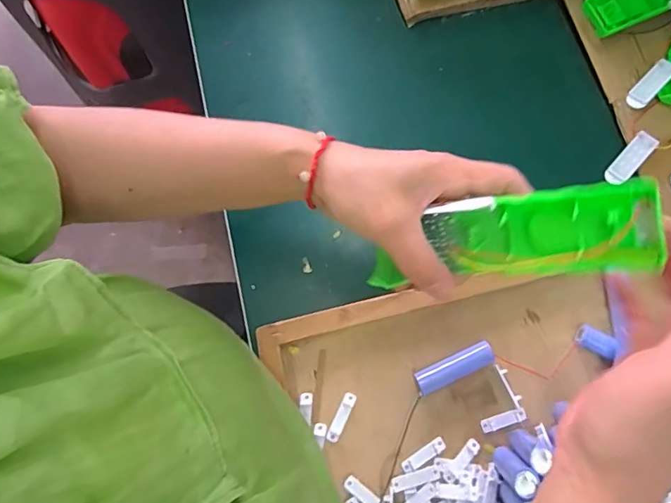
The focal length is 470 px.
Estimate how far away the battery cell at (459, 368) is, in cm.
38.6
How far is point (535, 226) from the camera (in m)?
0.249
